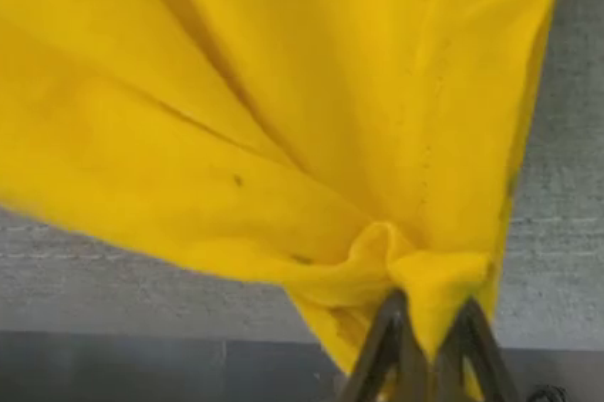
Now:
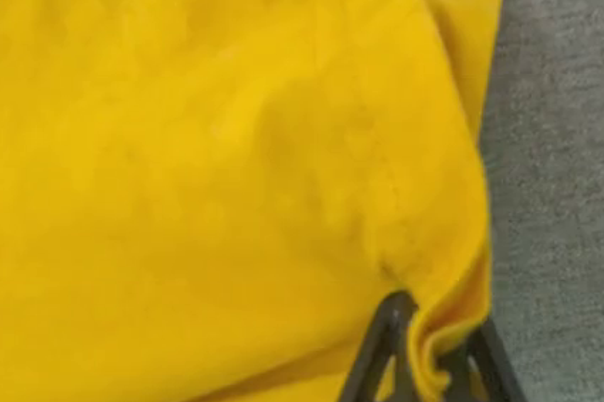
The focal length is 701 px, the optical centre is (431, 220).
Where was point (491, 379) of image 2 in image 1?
on the gripper
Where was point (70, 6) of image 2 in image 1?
out of view
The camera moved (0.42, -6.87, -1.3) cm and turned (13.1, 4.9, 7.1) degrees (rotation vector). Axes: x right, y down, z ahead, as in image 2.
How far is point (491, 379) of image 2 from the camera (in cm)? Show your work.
In image 1: it moves with the camera, so can't triangulate
Depth ≈ 8.6 cm
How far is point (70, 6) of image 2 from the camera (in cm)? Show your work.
In image 1: out of view, so can't triangulate
Depth ≈ 12.1 cm
